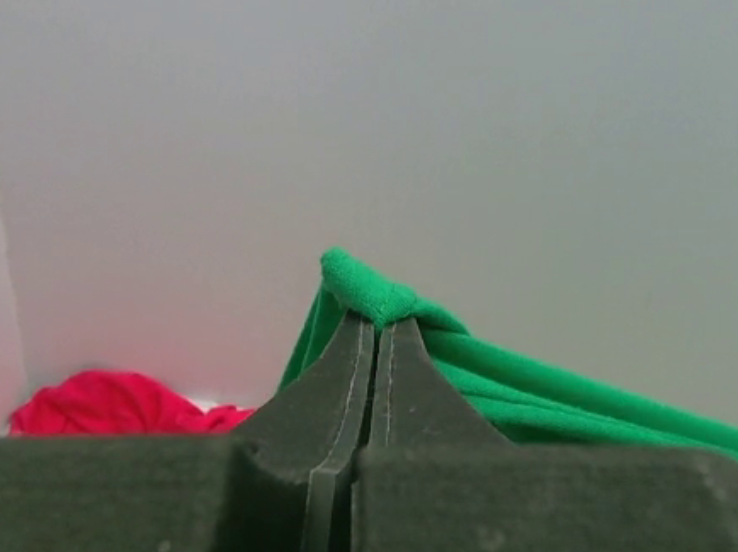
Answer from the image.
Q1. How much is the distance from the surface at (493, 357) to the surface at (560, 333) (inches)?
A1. 23.9 inches.

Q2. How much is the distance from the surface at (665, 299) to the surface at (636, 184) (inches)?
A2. 5.8 inches.

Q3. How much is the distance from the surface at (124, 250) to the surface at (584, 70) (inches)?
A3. 18.5 inches.

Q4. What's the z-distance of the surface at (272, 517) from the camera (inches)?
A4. 1.8 inches.

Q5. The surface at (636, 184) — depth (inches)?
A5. 24.5 inches.

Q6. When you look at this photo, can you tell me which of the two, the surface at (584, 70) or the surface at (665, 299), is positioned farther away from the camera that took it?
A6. The surface at (665, 299).

